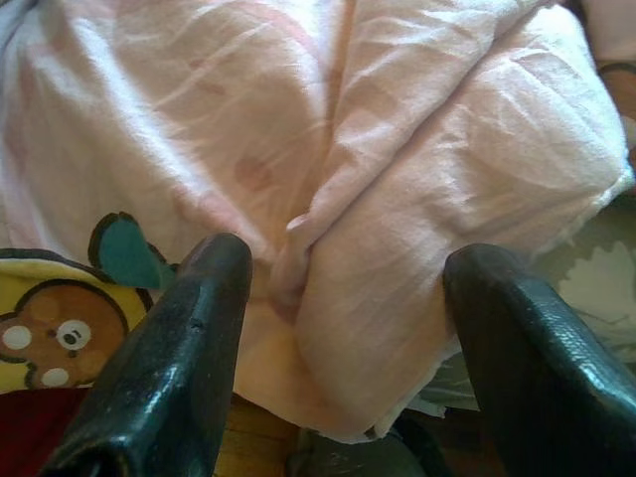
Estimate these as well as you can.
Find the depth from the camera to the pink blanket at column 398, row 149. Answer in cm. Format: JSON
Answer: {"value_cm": 10.3}
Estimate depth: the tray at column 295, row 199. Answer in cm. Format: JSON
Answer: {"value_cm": null}
